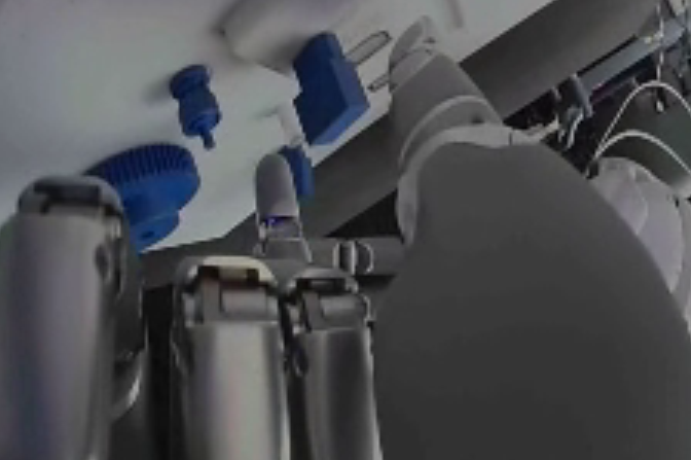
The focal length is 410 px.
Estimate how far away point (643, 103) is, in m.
1.342
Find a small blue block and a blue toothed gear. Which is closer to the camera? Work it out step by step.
Small blue block: at (334, 97), depth ≈ 12.7 cm
Blue toothed gear: at (155, 180), depth ≈ 14.7 cm
Compare the depths: 12.7 < 14.7
Answer: small blue block
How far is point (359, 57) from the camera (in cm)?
16.2
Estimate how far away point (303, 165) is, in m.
0.232
